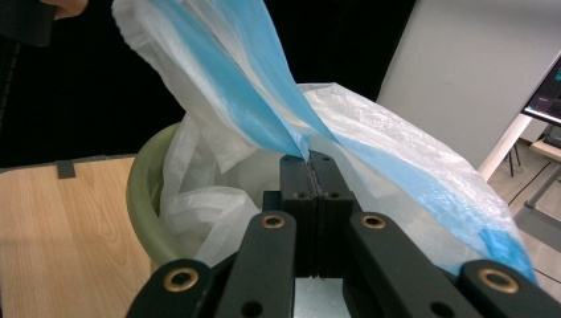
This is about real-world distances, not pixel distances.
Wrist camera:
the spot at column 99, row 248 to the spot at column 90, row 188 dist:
11.7 cm.
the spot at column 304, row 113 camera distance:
13.9 cm.
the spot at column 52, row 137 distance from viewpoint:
108.6 cm.
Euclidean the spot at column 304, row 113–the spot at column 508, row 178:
394.4 cm.
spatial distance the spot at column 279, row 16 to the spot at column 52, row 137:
110.4 cm.
